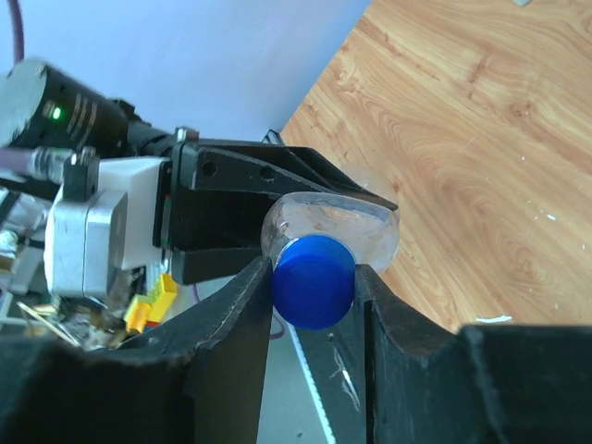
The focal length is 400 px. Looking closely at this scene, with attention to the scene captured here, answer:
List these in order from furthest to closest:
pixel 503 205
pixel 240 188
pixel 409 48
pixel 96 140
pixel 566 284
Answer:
pixel 409 48 → pixel 503 205 → pixel 566 284 → pixel 96 140 → pixel 240 188

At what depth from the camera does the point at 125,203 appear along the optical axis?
7.69 inches

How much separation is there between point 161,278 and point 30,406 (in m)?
0.980

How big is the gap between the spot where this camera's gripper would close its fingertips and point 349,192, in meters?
0.100

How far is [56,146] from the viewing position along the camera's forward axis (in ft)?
0.754

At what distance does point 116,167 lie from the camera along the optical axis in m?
0.200

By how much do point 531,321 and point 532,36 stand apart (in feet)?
0.996

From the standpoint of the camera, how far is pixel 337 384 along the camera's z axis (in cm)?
47.6

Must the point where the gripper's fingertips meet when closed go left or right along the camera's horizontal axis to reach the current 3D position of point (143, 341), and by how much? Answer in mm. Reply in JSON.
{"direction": "left", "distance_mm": 35}

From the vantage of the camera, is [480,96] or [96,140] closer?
[96,140]

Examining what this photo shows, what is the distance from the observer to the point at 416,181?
47.6cm

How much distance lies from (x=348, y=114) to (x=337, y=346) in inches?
14.13

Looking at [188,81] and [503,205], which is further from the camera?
[188,81]

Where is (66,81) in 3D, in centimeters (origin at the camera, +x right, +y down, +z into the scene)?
(-12.9, -7.9, 23.2)

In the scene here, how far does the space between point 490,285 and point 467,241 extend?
0.172ft

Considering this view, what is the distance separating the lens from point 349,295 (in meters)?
0.136

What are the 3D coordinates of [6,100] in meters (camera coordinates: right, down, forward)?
(-0.158, -0.067, 0.230)

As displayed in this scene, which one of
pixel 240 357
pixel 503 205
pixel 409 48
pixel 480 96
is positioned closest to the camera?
pixel 240 357

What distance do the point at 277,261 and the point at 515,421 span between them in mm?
118

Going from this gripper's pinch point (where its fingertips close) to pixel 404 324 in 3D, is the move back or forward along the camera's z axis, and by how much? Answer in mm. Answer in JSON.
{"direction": "back", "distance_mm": 66}

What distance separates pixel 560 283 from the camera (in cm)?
31.5

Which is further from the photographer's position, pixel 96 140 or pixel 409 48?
pixel 409 48

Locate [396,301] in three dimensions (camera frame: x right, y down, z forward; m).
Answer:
(0.026, 0.020, 0.100)

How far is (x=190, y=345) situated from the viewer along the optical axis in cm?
7.4

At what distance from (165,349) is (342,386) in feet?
1.445

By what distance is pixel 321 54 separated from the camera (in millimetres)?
741

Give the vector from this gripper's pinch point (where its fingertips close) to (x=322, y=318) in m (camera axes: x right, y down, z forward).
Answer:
(0.003, 0.016, -0.012)
